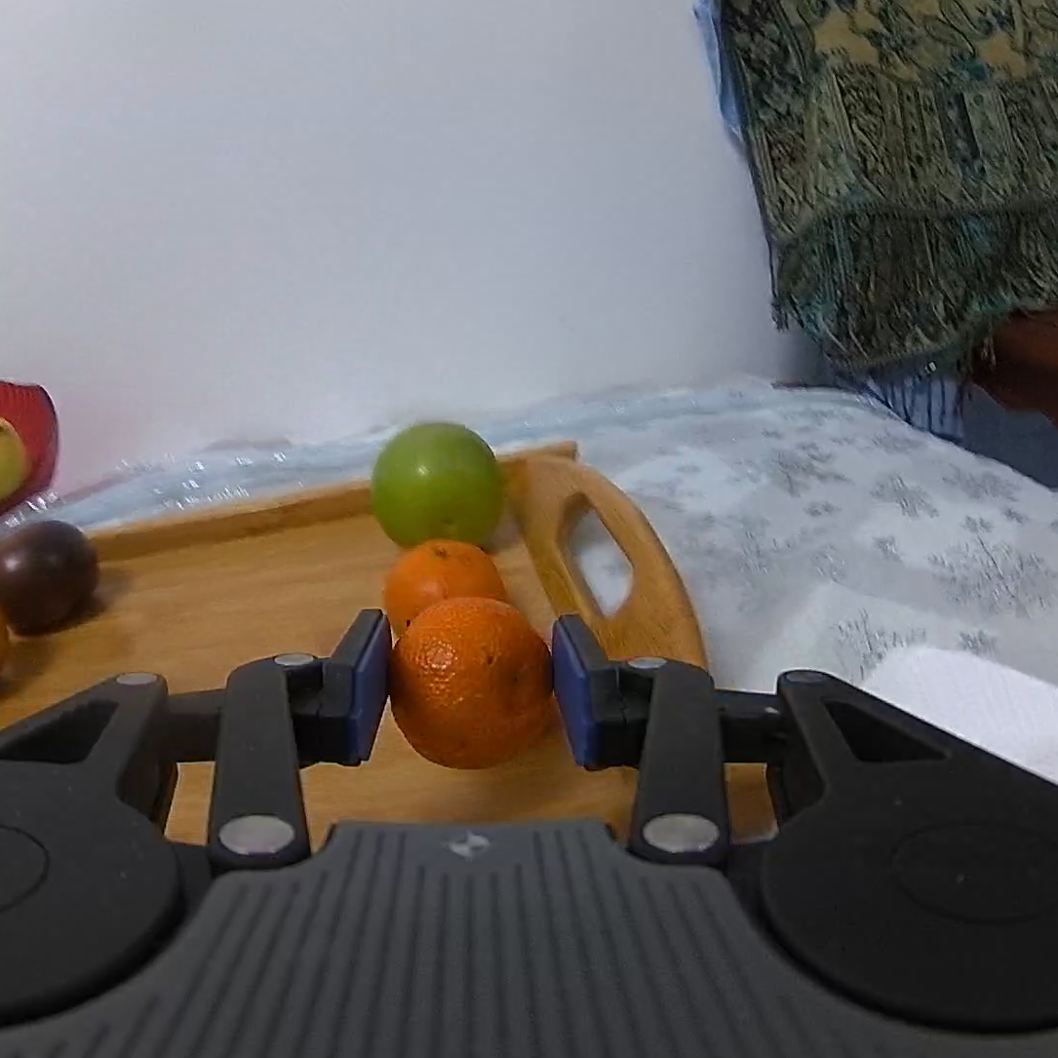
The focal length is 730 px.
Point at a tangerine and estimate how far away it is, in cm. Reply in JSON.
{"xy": [434, 570], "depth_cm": 24.0}
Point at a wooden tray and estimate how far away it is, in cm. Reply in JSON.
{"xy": [207, 593], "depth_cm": 31.7}
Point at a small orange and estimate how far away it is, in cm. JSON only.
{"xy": [467, 672], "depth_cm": 12.5}
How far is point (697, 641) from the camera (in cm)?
18.8
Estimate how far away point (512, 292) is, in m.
0.706
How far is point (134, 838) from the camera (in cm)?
5.3
